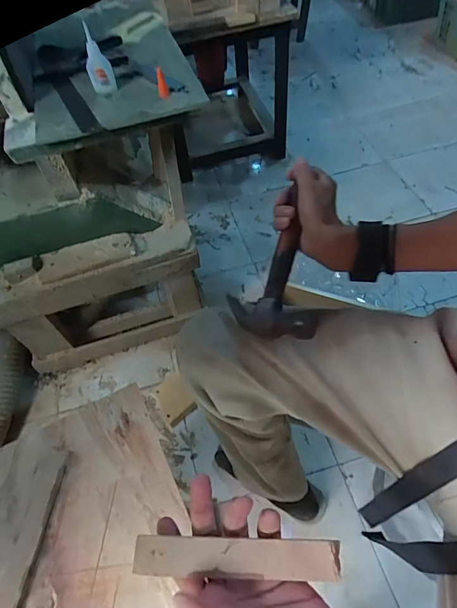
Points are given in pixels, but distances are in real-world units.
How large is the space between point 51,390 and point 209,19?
42.50 inches

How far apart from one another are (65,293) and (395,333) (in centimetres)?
61.2

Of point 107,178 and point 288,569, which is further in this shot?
point 107,178

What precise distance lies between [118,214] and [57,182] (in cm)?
12.1

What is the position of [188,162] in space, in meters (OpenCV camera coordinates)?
(-0.144, -0.507, 1.342)

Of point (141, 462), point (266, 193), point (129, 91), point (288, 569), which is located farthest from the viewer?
point (266, 193)

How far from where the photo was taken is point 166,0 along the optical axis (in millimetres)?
1013

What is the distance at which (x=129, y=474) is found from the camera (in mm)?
427

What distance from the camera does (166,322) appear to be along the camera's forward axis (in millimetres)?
942

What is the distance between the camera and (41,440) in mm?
460

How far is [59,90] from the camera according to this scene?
588 mm

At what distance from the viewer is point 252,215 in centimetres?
127.1

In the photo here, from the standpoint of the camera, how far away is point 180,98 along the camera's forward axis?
0.526 meters

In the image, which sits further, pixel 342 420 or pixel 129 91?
pixel 129 91

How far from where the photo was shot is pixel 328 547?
0.851 ft

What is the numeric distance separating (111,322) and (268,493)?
21.94 inches

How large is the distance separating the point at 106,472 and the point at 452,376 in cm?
38.6

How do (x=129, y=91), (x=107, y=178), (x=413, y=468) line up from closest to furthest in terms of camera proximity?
(x=413, y=468) < (x=129, y=91) < (x=107, y=178)

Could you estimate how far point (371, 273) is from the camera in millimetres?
412

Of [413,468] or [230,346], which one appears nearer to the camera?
[413,468]

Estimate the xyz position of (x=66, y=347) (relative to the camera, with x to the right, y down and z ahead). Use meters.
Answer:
(-0.390, 0.106, 0.899)

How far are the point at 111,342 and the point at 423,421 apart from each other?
75.5cm

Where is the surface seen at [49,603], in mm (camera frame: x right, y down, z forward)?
(-176, 295, 368)
